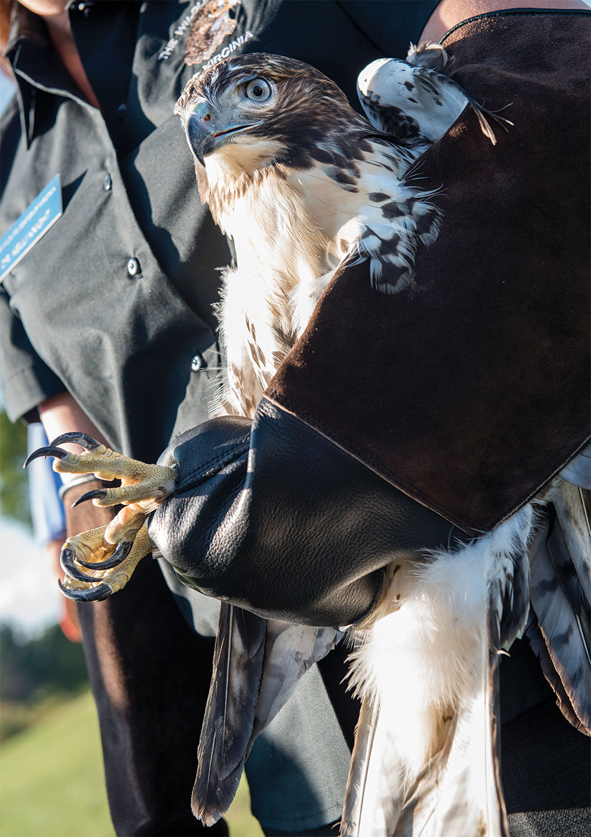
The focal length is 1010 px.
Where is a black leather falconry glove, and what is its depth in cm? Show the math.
Location: (286, 522)
Opposite edges: (161, 464), (465, 539)
Apparent size = √((465 − 161)² + (539 − 464)²) = 313 px
Physical size ≈ 13.9 cm
Depth = focal length × physical size ÷ apparent size = 1010 × 13.9 ÷ 313 = 44.9 cm
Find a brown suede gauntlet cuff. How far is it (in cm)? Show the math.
Location: (474, 296)
Opposite edges: (416, 497), (554, 16)
Apparent size = √((554 − 416)² + (497 − 16)²) = 500 px
Physical size ≈ 22.1 cm
Depth = focal length × physical size ÷ apparent size = 1010 × 22.1 ÷ 500 = 44.6 cm
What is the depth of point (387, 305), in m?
0.45
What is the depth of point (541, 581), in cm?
50.3
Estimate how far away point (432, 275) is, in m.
0.45
